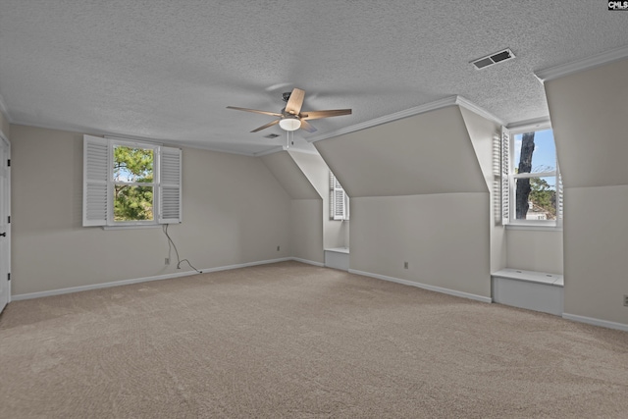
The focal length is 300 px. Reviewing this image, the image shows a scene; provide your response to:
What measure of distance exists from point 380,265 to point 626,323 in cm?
306

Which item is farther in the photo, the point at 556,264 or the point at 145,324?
the point at 556,264

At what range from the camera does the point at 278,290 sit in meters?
4.68

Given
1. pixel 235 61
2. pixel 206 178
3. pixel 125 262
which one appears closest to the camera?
pixel 235 61

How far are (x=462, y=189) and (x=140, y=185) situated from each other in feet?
17.0

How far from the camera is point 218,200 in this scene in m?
6.23

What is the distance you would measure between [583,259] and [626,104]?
5.22 feet

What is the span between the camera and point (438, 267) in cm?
459

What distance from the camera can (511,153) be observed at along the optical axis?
4.43 meters

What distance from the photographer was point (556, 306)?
3537 millimetres

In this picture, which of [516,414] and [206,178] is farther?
[206,178]

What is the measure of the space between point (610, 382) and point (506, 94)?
2.71m

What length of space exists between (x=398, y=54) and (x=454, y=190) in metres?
2.59

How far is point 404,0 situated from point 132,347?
11.4ft

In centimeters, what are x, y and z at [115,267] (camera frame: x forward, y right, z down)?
(500, -327, 95)

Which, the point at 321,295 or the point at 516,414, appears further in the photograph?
the point at 321,295

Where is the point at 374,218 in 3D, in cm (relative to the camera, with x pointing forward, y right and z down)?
(550, 109, 16)

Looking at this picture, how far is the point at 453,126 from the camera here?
12.1ft

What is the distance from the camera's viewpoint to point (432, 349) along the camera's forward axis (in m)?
2.71

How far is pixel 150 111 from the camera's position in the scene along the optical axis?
151 inches

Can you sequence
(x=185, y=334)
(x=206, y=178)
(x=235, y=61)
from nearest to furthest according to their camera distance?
(x=235, y=61), (x=185, y=334), (x=206, y=178)

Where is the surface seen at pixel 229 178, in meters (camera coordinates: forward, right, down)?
(6.39, -1.78, -0.66)

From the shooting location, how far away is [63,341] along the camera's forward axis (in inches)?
114
